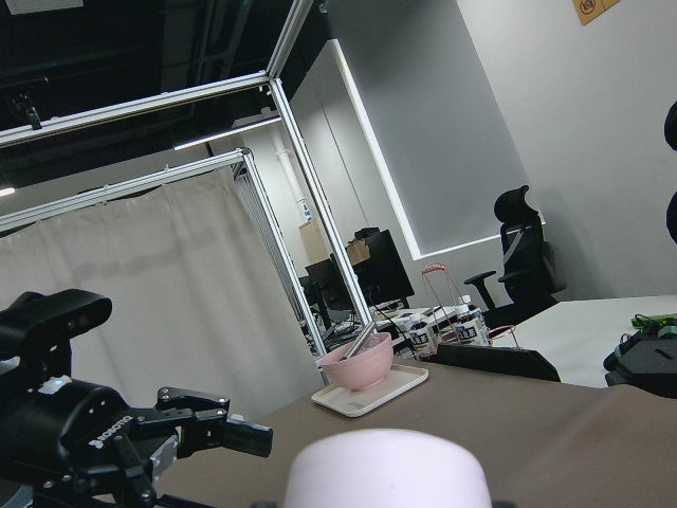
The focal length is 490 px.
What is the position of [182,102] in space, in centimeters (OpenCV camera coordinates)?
(-44.9, -42.9, 139.6)

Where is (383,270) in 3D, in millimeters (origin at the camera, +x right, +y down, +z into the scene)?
(208, 86, 2336)

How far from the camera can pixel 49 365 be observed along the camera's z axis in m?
0.362

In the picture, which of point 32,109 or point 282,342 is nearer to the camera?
point 32,109

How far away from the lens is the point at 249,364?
1.963m

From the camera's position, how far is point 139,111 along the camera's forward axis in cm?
135.7

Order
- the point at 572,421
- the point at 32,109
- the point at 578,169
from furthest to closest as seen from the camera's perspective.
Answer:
the point at 578,169 > the point at 32,109 > the point at 572,421

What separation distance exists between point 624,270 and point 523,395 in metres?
2.472

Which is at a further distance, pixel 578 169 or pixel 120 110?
pixel 578 169

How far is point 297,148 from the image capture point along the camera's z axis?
4.905ft

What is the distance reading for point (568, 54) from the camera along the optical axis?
2.772 m

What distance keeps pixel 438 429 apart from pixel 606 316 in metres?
0.817

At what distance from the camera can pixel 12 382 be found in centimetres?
34.5

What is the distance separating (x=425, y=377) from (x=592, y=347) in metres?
0.438

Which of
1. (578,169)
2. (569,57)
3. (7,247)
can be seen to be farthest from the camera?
(578,169)

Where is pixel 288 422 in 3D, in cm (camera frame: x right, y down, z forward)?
(-12.6, 41.8, 119.9)

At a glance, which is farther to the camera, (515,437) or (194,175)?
(194,175)

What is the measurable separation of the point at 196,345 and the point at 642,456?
163.6cm

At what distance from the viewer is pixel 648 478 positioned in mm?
508

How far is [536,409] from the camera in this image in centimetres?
76.4

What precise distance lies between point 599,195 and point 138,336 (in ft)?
8.518

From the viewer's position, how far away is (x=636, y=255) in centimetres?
278.8

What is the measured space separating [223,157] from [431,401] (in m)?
1.445
